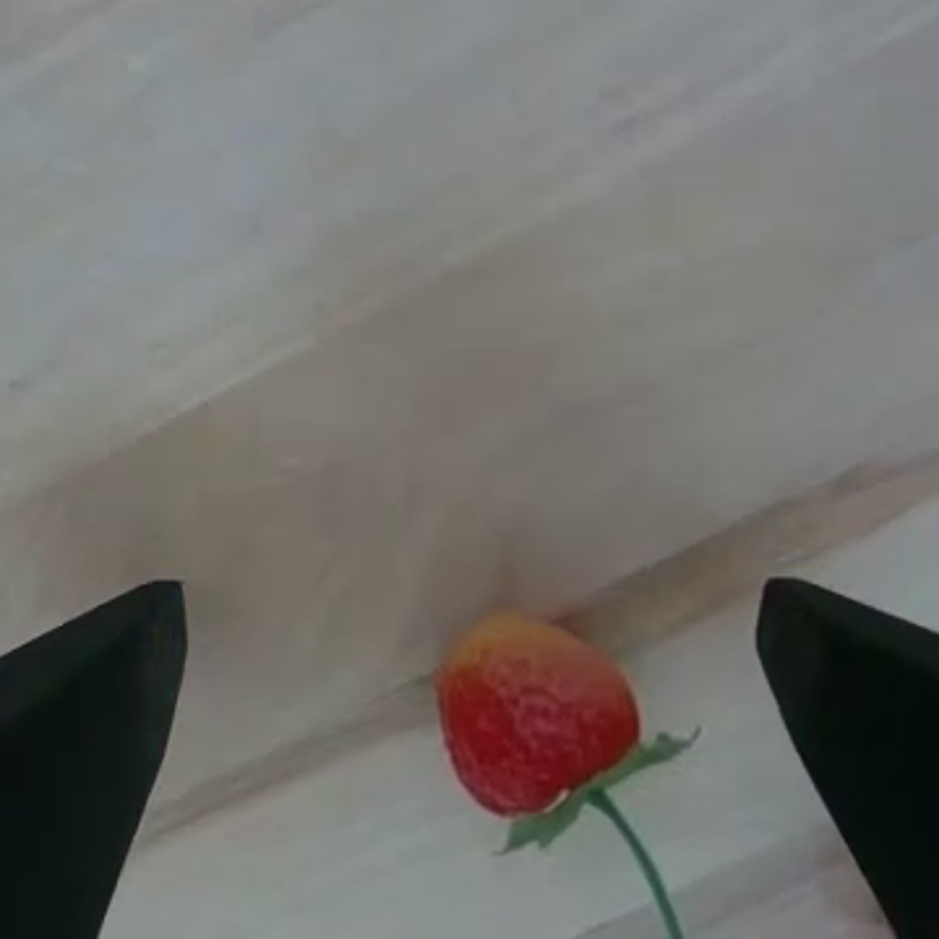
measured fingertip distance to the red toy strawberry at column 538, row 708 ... 14 mm
